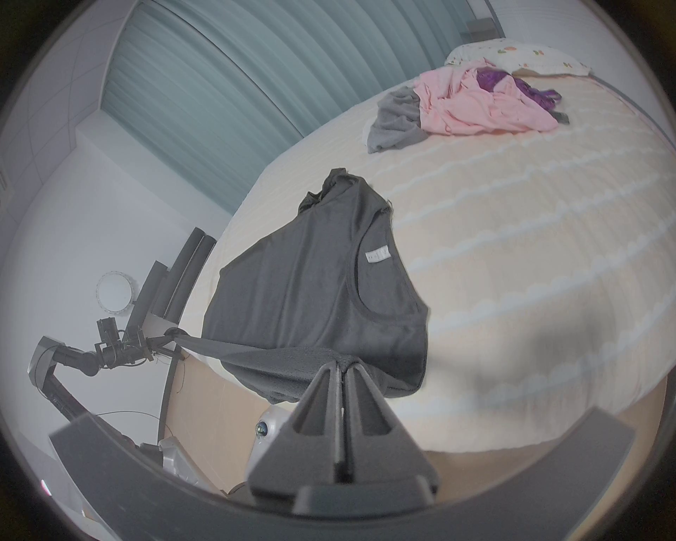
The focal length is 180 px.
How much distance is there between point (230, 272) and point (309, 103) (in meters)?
1.474

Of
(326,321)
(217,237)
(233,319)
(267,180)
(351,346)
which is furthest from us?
(217,237)

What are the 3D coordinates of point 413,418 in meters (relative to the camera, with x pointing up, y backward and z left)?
(-0.136, -0.133, -0.069)

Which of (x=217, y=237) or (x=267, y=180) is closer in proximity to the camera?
(x=267, y=180)

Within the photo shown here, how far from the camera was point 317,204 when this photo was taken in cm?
39.9

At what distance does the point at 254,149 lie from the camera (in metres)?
1.550

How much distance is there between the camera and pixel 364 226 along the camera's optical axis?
0.283 metres

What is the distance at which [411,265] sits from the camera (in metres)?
0.213

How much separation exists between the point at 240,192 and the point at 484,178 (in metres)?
2.557

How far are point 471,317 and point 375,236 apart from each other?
167 mm

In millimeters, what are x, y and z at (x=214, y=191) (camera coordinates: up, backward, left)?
(1089, -2111, 1698)

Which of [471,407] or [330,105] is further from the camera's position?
[330,105]

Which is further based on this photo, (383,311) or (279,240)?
(279,240)

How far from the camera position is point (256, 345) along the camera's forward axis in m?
0.296

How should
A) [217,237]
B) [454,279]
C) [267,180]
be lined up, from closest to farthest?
[454,279] < [267,180] < [217,237]

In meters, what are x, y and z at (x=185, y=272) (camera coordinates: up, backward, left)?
(-0.016, -1.787, 1.823)

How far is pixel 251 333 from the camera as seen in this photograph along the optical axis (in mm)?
319

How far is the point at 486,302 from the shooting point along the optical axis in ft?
0.474

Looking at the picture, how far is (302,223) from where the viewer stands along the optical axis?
0.405 metres

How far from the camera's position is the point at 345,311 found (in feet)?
0.734

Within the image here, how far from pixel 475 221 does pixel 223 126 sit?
2.206 m

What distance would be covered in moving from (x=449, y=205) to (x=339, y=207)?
0.199 metres

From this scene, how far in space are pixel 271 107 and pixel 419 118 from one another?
5.069ft
